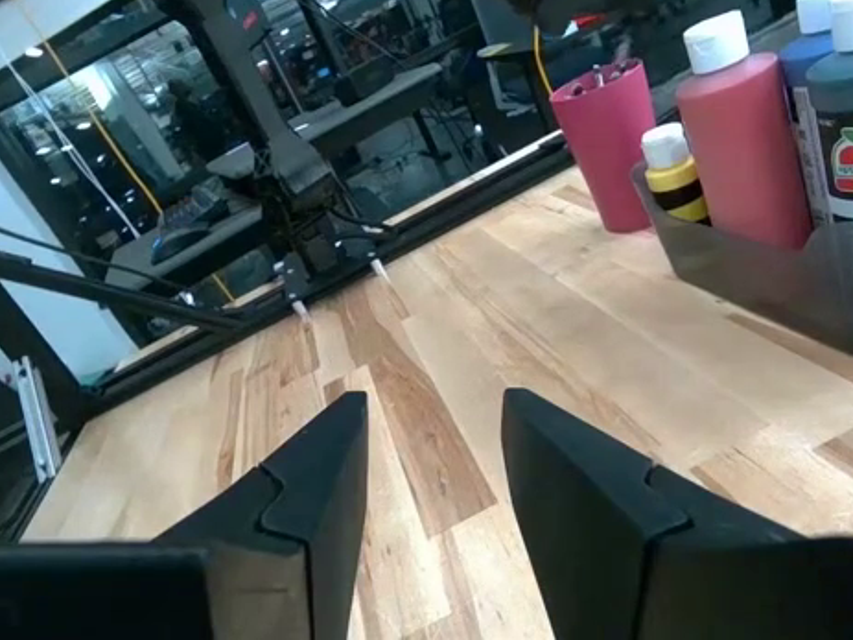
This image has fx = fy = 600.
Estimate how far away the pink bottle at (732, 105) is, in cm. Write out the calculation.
Real size ≈ 12.4 cm
Edges: (715, 16), (760, 241)
Apparent size = √((760 - 715)² + (241 - 16)²) = 229 px
Depth = focal length × real size / apparent size = 600 × 12.4 / 229 = 32.5 cm
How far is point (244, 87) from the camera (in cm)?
64.3
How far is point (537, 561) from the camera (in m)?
0.09
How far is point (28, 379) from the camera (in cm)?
70.5
